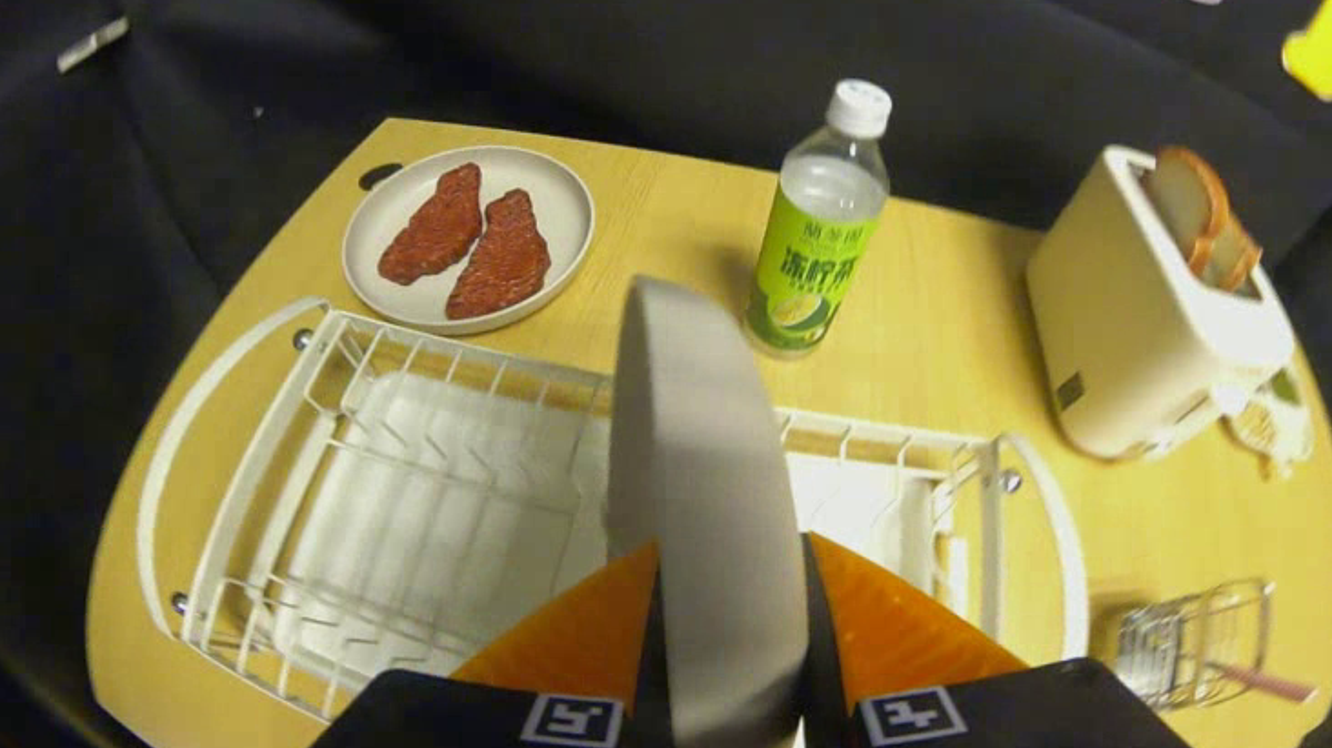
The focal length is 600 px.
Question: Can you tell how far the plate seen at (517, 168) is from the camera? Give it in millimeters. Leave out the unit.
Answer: 469

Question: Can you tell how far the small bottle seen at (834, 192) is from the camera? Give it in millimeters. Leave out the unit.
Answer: 299

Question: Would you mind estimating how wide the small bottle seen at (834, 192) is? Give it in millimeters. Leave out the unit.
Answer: 55

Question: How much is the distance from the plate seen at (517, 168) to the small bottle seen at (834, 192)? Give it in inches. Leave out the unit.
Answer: 11.8

